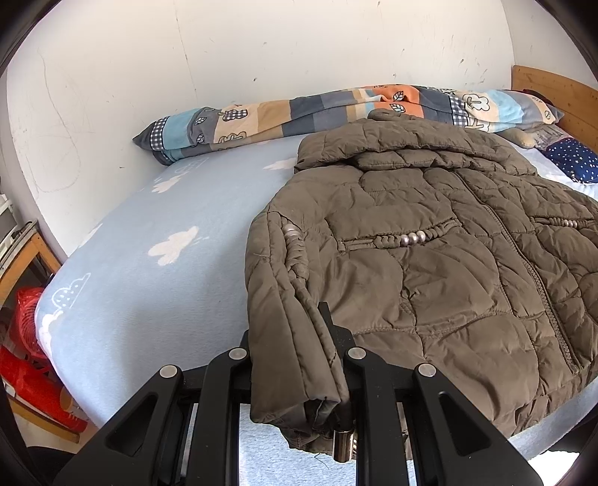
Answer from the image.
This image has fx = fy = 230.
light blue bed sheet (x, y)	(157, 232)
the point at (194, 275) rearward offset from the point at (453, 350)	0.156 metres
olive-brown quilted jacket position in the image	(429, 239)
